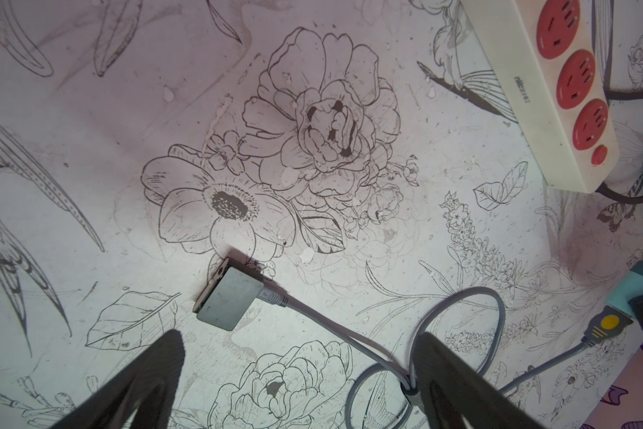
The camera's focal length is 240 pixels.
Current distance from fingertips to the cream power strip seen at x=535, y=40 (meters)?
The cream power strip seen at x=535, y=40 is 0.224 meters away.
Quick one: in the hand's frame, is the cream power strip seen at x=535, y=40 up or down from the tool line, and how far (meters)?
In the end effector's frame, the vertical correction needed to align with the cream power strip seen at x=535, y=40 is 0.107 meters up.
